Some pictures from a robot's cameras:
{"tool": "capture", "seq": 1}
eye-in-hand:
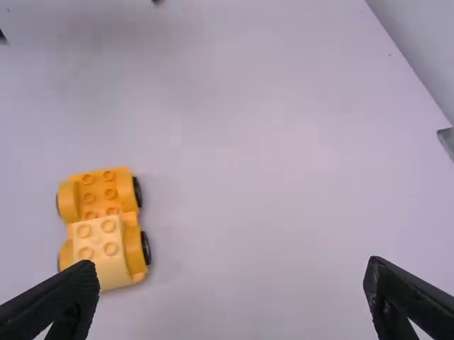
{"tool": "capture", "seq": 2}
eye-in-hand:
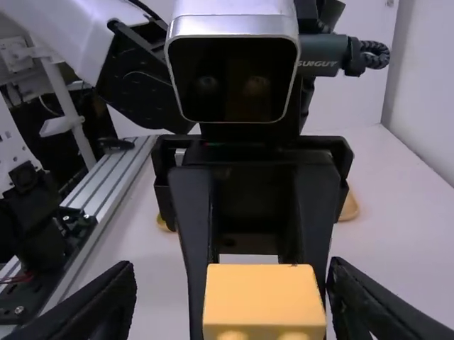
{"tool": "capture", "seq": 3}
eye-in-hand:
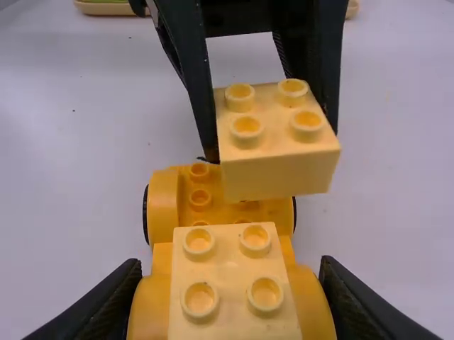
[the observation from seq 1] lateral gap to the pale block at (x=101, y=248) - left by 8.6 cm
